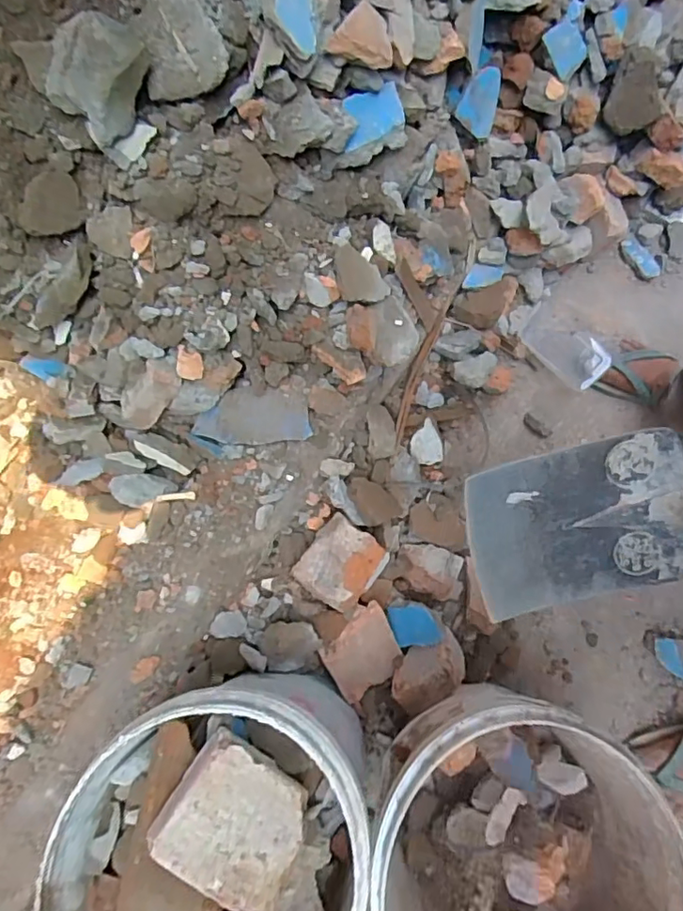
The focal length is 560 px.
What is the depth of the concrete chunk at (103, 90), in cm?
62.2
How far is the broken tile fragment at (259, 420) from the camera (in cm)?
83.9
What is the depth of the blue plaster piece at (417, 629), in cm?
85.4
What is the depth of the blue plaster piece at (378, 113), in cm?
78.4
